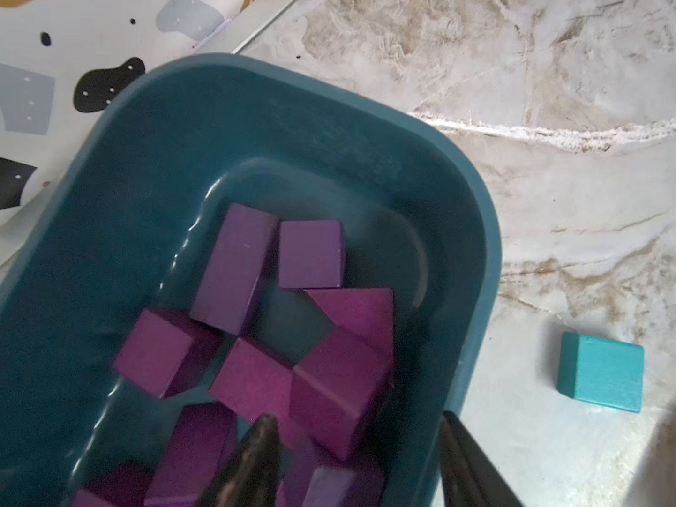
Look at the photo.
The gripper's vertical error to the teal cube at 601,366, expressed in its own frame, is 0.9 in down.
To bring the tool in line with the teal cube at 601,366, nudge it right.
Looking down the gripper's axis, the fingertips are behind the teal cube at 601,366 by 1.7 in.
